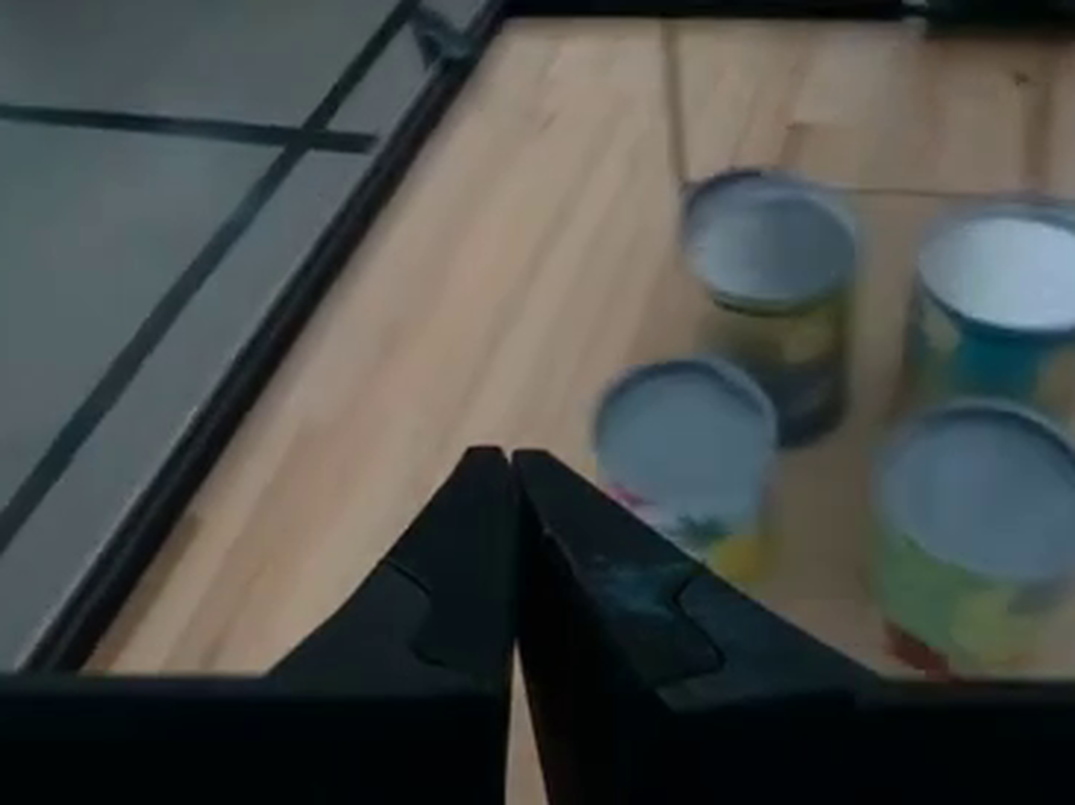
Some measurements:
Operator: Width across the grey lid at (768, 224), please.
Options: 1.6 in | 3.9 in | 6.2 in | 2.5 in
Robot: 2.5 in
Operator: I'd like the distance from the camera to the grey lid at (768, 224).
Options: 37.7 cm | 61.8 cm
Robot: 37.7 cm
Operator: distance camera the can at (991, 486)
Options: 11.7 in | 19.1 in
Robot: 11.7 in
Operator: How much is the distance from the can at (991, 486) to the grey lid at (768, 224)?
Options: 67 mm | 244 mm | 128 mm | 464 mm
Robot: 128 mm
